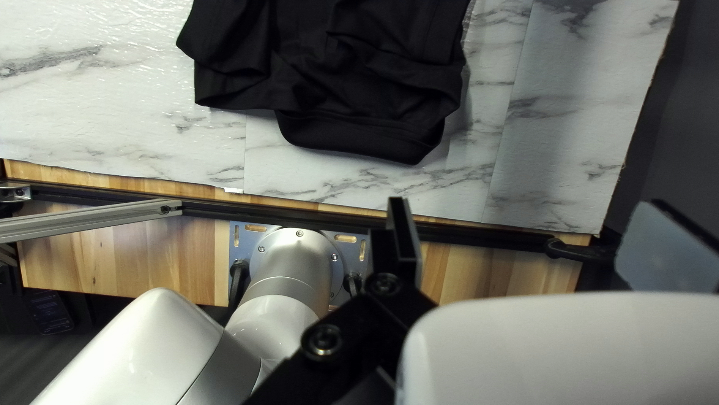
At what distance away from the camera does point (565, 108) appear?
0.478 meters

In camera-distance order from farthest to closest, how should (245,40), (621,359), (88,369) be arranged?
(245,40) → (88,369) → (621,359)

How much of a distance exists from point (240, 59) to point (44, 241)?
14.68 inches

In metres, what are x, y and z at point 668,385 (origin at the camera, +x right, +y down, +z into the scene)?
(0.048, 0.029, 0.064)

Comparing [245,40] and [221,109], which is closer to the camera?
[245,40]

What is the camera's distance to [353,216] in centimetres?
51.8

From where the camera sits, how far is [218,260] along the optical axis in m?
0.541

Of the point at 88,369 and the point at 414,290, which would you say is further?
the point at 88,369

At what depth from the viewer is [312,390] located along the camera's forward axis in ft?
0.283

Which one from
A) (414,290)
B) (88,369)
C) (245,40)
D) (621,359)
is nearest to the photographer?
(621,359)

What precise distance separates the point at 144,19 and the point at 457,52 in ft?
1.154

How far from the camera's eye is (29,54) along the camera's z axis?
0.453 meters

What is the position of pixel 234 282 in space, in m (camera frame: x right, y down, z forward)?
(-0.168, 0.108, 0.532)

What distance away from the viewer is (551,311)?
0.077 meters

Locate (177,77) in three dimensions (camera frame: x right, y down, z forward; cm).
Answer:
(-21.3, -14.6, 46.3)

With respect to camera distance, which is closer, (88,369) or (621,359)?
(621,359)

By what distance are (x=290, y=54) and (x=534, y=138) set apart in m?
0.303

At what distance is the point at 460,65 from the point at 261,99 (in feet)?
0.726

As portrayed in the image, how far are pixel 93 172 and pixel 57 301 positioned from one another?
0.415 metres

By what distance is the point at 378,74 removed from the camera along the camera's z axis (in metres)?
0.437

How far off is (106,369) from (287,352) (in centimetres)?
13.1

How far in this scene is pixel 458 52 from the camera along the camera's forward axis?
0.443 meters

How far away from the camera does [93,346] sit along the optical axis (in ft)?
0.804
